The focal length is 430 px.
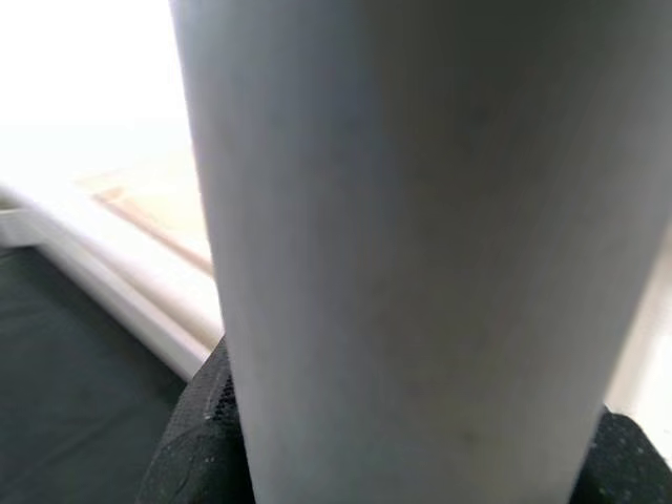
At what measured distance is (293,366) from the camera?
0.059m

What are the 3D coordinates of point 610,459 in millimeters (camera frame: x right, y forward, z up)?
(41, 64, -31)

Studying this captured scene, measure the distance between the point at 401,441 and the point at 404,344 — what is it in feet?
0.051

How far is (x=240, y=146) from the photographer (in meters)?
0.053

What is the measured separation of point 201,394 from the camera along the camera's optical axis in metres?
0.068

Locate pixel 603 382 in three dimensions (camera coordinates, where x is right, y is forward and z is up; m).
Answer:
(0.040, 0.063, -0.020)

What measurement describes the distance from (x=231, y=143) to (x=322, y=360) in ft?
0.101

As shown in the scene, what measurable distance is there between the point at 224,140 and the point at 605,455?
0.072m

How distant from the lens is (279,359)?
6.0 cm

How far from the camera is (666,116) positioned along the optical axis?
1.87 inches

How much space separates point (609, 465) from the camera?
0.206 ft

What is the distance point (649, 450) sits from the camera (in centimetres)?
6.4

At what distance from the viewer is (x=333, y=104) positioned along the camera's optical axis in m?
0.048

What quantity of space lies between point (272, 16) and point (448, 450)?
0.196 ft

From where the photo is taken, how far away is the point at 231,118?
5.3 centimetres

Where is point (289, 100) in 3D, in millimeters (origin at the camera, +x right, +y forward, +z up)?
(-5, 49, 17)

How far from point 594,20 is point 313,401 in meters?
0.056

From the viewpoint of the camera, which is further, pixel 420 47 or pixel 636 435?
pixel 636 435

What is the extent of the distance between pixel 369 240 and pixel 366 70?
1.9 cm
